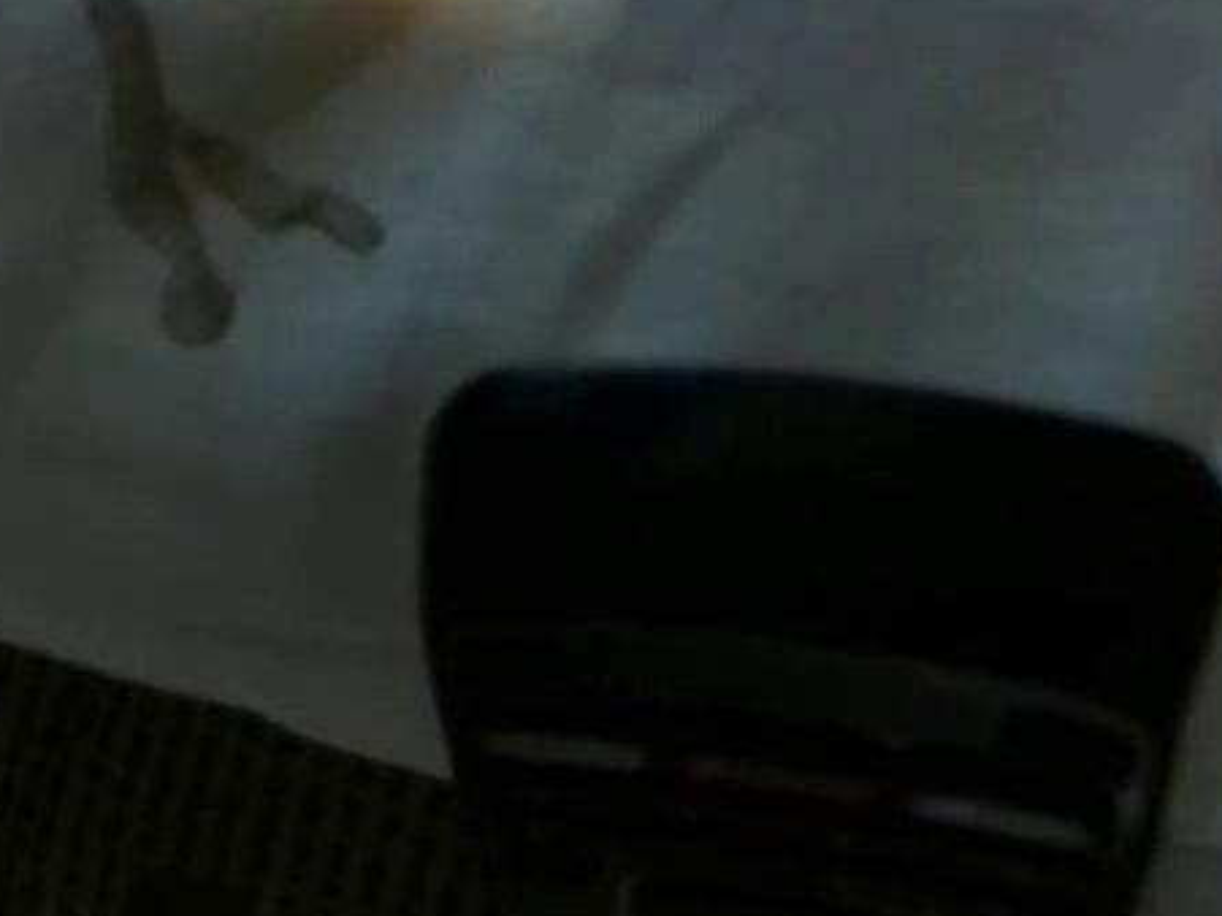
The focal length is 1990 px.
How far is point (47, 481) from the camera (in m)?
0.157
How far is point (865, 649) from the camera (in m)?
0.132
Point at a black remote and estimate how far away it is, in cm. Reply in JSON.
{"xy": [819, 605], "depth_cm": 13.1}
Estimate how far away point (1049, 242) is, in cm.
15.1
